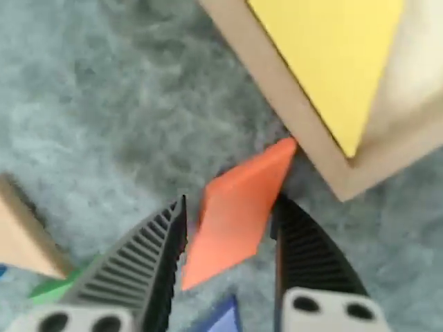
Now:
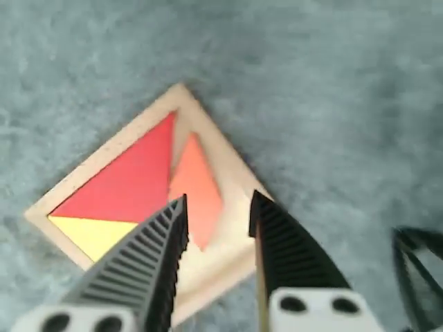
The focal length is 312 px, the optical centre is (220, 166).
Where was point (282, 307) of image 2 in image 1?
on the gripper
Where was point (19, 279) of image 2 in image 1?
[85, 80]
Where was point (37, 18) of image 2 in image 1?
out of view
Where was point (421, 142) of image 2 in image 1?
out of view
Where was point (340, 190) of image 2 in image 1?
out of view
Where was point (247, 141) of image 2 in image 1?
out of view
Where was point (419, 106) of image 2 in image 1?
out of view
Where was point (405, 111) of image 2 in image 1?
out of view
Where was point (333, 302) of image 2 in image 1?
on the gripper
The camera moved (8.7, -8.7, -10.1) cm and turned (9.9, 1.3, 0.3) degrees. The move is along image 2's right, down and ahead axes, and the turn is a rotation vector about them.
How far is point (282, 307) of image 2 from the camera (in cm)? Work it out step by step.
Same point in image 1: it moves with the camera, so can't triangulate
Estimated depth ≈ 7.3 cm
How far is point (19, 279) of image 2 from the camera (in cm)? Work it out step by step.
Same point in image 1: (85, 80)
Lens distortion: small
With the camera's turn undone = (85, 80) rotated by (-9.9, -1.3, -0.3) degrees = (81, 136)
Disparity in y = 136 − 279 = -143 px
Pixels from centre = 136 − 166 = -30 px
Depth = (focal length × move down − pixels from centre × move ahead) ÷ disparity = (312 × (-8.7) − (-30) × (-10.1)) ÷ (-143) = (-2714.4 − 303) ÷ (-143) = -3017.4 ÷ (-143) = 21.1 cm
